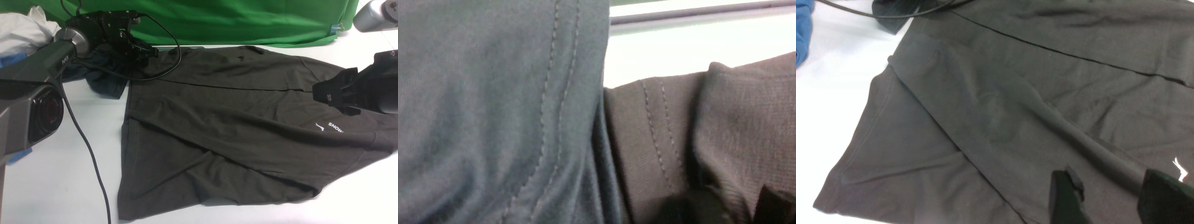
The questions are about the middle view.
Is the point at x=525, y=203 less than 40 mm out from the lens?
no
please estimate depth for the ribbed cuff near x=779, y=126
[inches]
roughly 4.8 in
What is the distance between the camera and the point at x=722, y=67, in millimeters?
roughly 131 mm
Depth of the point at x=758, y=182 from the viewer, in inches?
roughly 4.6 in
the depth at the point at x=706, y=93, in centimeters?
roughly 12.8 cm
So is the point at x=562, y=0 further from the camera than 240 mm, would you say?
no
